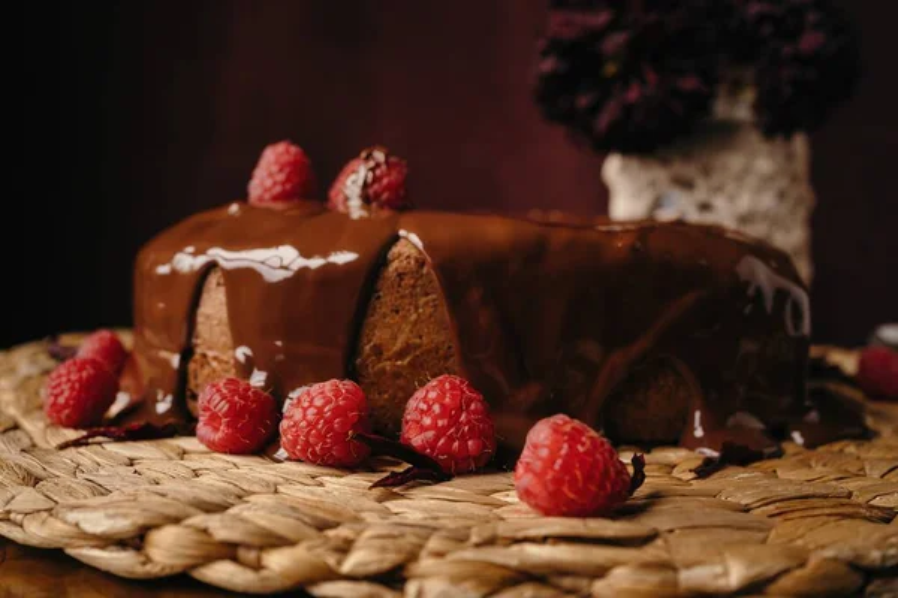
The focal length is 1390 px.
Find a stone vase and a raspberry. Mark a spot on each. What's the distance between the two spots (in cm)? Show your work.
Stone vase: at (723, 183), depth ≈ 49.8 cm
Raspberry: at (569, 470), depth ≈ 29.1 cm
Difference across the image ≈ 10.6 cm
Depth difference = 49.8 - 29.1 = 20.7 cm
Straight-line distance = sqrt(difference across the image^2 + depth difference^2) = sqrt(10.6^2 + 20.7^2) = 23.3 cm
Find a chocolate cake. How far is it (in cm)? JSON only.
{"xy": [487, 322], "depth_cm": 35.6}
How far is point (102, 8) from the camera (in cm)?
61.9
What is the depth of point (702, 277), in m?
0.373
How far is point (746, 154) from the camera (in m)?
0.497
